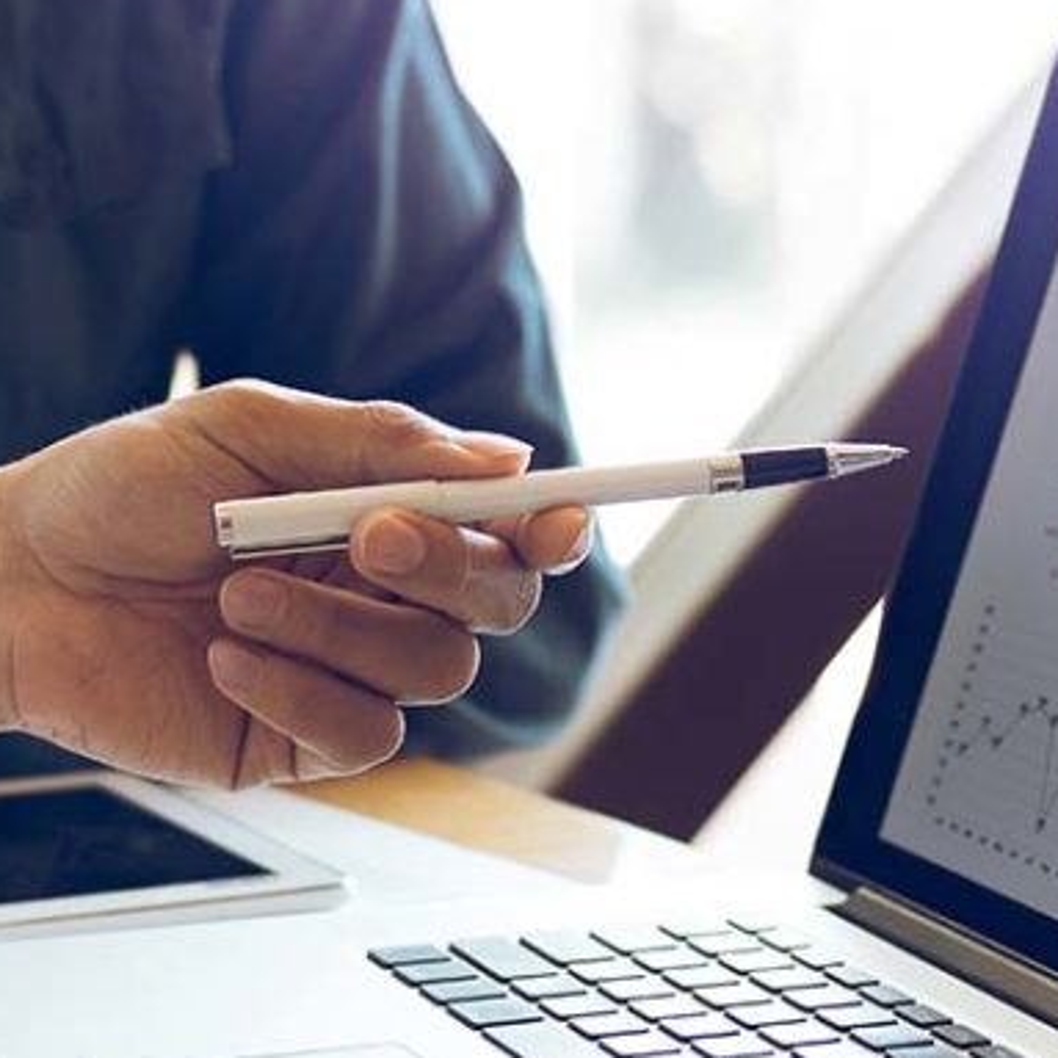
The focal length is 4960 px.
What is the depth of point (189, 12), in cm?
162.5
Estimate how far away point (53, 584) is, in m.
1.134
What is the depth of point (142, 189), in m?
1.609
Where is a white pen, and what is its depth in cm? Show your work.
Position in the image: (517, 498)
Endpoints: (214, 529), (901, 454)
Size in pixels = √((901 - 214)² + (529 - 454)²) = 691 px
Real size ≈ 14.8 cm
Depth = focal length × real size / size in pixels = 4960 × 14.8 / 691 = 106.2 cm
